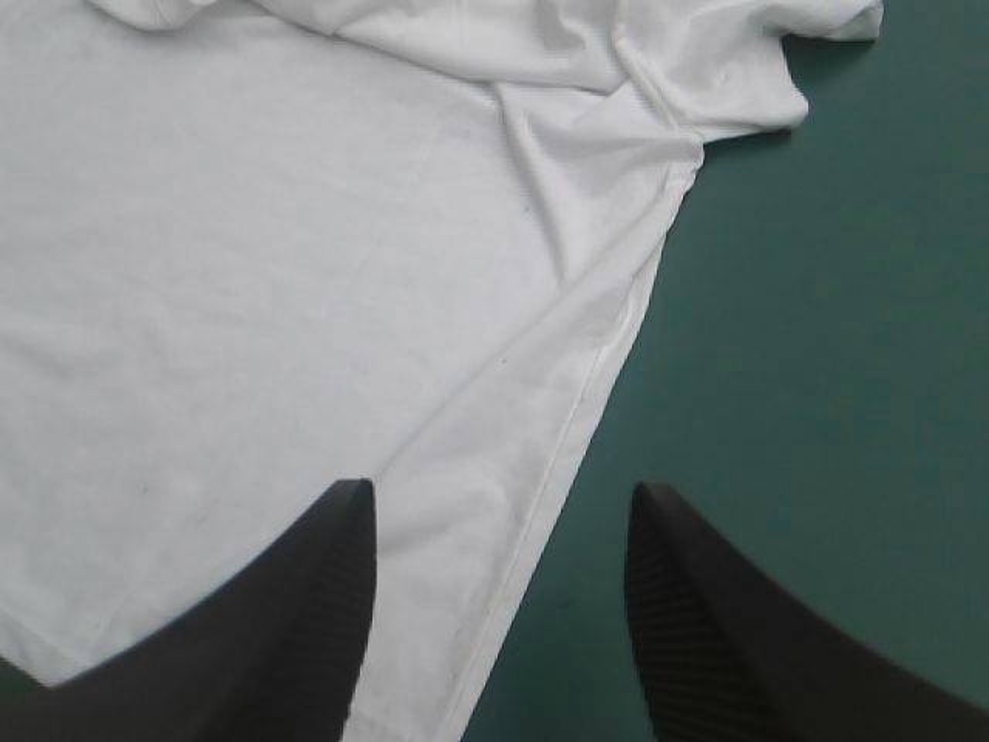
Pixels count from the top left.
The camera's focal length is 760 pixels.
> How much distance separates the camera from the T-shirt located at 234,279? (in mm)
431 mm
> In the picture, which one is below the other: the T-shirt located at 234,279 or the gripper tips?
the gripper tips
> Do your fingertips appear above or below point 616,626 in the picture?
above
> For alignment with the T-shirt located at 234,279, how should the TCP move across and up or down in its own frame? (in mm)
147 mm to the left / 50 mm down
